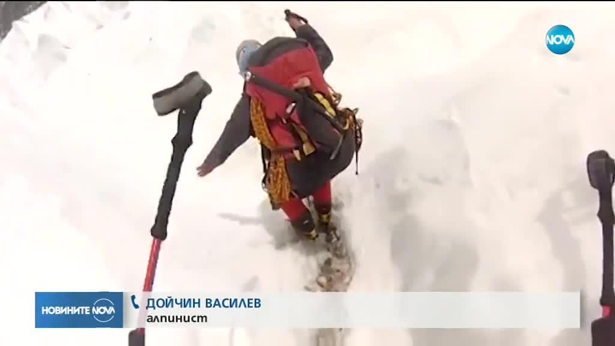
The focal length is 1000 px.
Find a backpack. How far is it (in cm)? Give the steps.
Pixel: (293, 112)
Edges: (288, 38), (295, 195)
Apparent size = sqrt((295 - 288)^2 + (195 - 38)^2) = 157 px
Physical size: about 73.2 cm
Distance = focal length * physical size / apparent size = 1000 * 73.2 / 157 = 466.2 cm
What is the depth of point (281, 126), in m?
4.66
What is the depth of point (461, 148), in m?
5.36
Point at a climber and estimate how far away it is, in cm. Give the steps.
Pixel: (290, 125)
Edges: (285, 12), (309, 238)
Apparent size = sqrt((309 - 285)^2 + (238 - 12)^2) = 227 px
Physical size: about 106.9 cm
Distance = focal length * physical size / apparent size = 1000 * 106.9 / 227 = 470.9 cm
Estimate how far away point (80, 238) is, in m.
5.11
